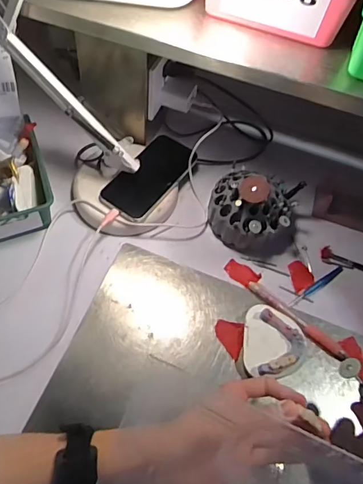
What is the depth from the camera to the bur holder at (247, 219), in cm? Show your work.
Opposite edges: (208, 215), (295, 215)
Physical size parallel to the image plane ≈ 11.6 cm
Apparent size = 295 - 208 = 87 px
Focal length ≈ 400 px
Distance = focal length · physical size / apparent size = 400 · 11.6 / 87 = 53.3 cm
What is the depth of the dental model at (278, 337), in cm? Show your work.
Opposite edges: (267, 305), (267, 376)
Physical size parallel to the image plane ≈ 8.2 cm
Apparent size = 376 - 305 = 71 px
Distance = focal length · physical size / apparent size = 400 · 8.2 / 71 = 46.2 cm
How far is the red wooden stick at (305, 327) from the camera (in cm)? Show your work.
Opposite edges: (249, 282), (346, 359)
Physical size parallel to the image plane ≈ 15.3 cm
Apparent size = √((346 - 249)² + (359 - 282)²) = 124 px
Distance = focal length · physical size / apparent size = 400 · 15.3 / 124 = 49.4 cm
